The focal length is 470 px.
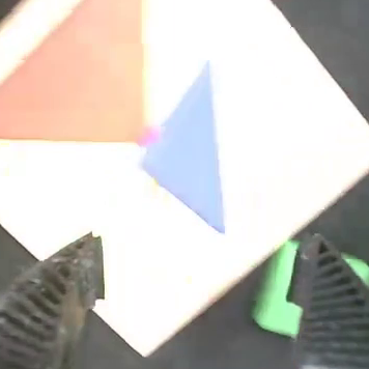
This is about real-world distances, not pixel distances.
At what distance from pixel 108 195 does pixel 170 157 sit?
0.027m

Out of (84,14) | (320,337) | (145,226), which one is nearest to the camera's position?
(320,337)

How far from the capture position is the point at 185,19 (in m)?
0.164

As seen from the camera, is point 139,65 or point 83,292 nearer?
point 83,292

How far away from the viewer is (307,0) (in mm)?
173

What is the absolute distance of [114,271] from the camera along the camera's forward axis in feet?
0.590

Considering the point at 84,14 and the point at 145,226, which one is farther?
the point at 145,226

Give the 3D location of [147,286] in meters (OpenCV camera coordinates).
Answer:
(-0.014, 0.040, 0.183)

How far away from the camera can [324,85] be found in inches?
7.05

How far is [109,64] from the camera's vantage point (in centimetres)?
16.2

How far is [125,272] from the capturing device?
18.1 cm

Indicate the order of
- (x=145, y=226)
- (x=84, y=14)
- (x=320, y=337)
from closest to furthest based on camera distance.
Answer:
(x=320, y=337) → (x=84, y=14) → (x=145, y=226)

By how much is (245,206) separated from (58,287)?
9.7cm

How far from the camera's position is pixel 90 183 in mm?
170

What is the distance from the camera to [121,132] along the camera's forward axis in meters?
0.168

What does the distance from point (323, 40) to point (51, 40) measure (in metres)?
0.098

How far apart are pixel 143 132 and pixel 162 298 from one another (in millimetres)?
66

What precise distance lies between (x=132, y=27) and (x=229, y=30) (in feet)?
0.113

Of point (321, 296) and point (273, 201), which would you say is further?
point (273, 201)

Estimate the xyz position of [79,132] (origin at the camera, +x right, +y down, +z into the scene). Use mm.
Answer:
(-37, -19, 165)

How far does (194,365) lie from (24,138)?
0.116 metres

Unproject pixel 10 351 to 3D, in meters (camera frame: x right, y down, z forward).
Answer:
(-0.032, 0.030, 0.083)

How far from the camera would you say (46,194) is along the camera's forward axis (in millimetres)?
168
